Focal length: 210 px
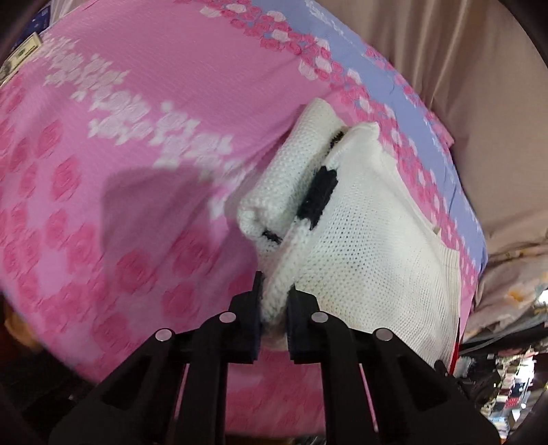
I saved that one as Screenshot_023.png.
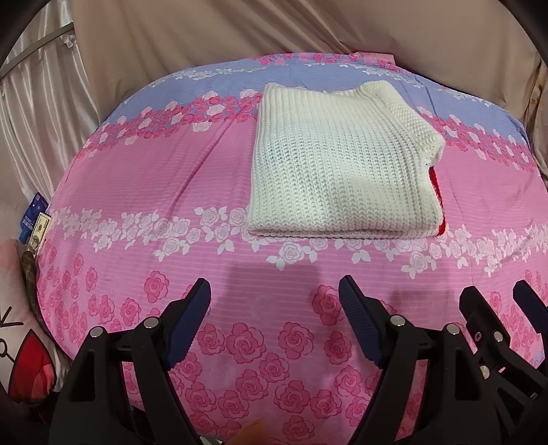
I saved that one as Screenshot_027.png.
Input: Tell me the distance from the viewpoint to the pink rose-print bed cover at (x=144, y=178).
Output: ~30.2 centimetres
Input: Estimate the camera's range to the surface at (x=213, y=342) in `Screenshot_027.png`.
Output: ~18.2 centimetres
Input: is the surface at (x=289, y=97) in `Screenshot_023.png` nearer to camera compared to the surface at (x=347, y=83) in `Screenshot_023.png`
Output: yes
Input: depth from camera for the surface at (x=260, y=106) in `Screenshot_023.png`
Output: ~21.5 centimetres
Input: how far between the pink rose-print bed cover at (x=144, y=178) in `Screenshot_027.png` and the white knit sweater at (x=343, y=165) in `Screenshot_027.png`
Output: ~30.4 centimetres
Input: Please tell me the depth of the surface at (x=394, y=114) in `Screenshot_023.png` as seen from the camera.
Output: ~37.1 centimetres
